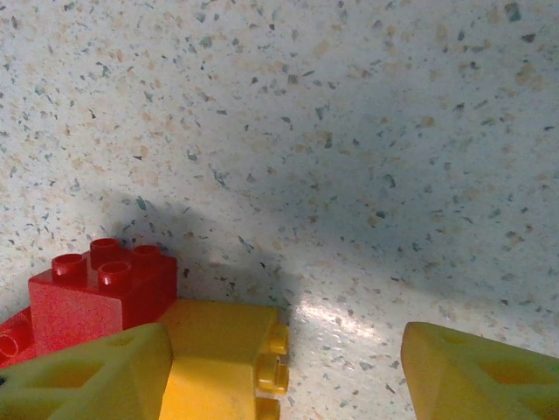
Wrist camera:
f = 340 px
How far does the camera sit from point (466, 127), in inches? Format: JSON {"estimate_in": 3.7}
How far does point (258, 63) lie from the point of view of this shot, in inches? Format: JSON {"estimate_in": 4.0}
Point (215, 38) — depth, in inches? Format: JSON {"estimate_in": 4.0}
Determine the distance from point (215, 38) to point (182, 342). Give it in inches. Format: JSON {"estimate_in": 3.6}
